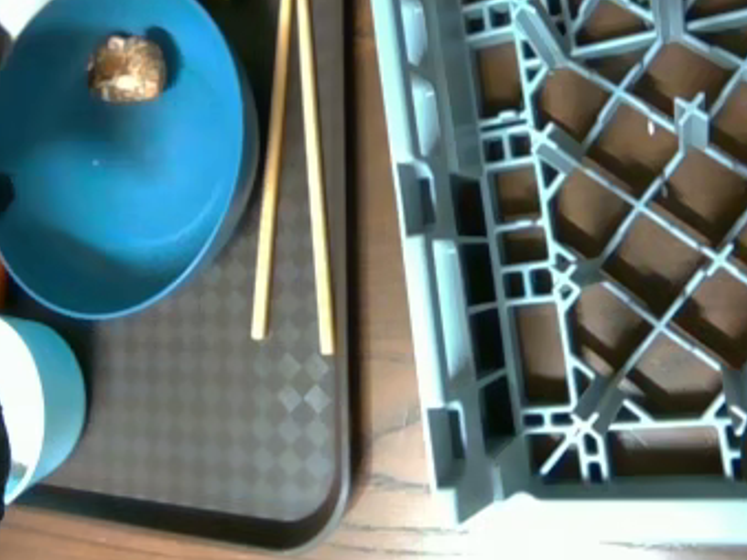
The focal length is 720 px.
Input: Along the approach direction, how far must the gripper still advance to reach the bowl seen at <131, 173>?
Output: approx. 34.7 centimeters
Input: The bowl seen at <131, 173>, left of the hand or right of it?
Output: left
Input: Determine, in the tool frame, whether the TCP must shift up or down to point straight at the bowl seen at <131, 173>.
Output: down
